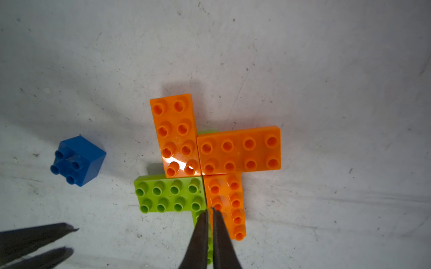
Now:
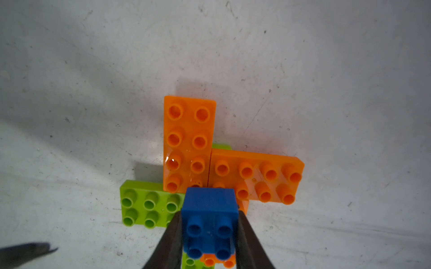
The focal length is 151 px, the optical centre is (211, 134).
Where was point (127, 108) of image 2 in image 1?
[132, 103]
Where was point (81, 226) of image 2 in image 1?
[107, 211]
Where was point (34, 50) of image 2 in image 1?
[65, 69]
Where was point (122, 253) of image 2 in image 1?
[141, 235]
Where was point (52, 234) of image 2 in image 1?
[86, 219]
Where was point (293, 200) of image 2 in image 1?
[278, 164]
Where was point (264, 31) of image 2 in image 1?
[233, 20]
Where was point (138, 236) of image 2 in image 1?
[153, 218]
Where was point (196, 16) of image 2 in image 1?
[176, 19]
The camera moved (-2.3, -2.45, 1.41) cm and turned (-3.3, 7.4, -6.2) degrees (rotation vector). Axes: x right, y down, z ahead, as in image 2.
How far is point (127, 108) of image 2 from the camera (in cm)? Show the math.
In image 1: (132, 103)
Lens distortion: small
With the camera's turn undone = (132, 103) rotated by (3.3, -7.4, 6.2) degrees = (109, 81)
Disparity in y = 81 - 108 = -27 px
Pixels from centre = 81 - 134 = -53 px
Depth = (focal length × move down - pixels from centre × move ahead) / disparity = (151 × (-2.45) - (-53) × 1.41) / (-27) = (-369.95 - (-74.73)) / (-27) = -295.22 / (-27) = 10.9 cm
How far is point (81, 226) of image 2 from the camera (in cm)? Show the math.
In image 1: (107, 211)
Lens distortion: small, but non-square pixels can throw off triangulation
Estimated depth ≈ 14.2 cm
